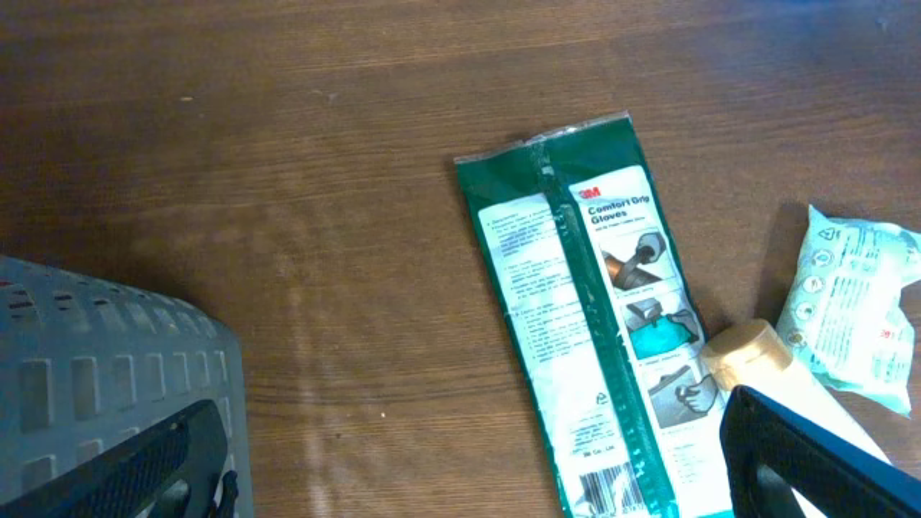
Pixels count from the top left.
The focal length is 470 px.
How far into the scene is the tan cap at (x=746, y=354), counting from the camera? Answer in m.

0.294

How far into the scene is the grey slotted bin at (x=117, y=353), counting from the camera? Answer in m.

0.216

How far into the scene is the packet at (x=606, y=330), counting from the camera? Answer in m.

0.329

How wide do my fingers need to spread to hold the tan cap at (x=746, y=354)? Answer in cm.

4.6

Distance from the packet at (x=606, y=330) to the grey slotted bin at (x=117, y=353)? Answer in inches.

11.3

